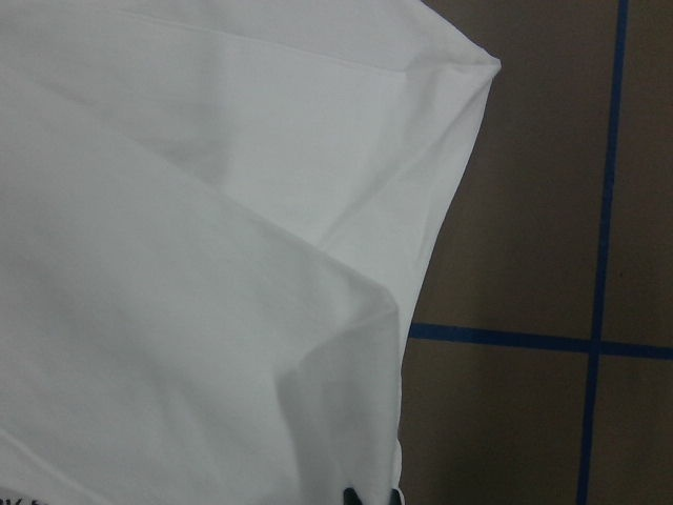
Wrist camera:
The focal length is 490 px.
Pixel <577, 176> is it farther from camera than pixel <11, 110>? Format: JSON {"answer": true}
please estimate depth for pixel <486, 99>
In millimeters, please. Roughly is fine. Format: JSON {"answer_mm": 331}
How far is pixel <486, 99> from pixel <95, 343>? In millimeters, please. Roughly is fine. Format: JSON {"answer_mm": 280}
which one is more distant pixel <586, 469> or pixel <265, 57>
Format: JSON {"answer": "pixel <586, 469>"}
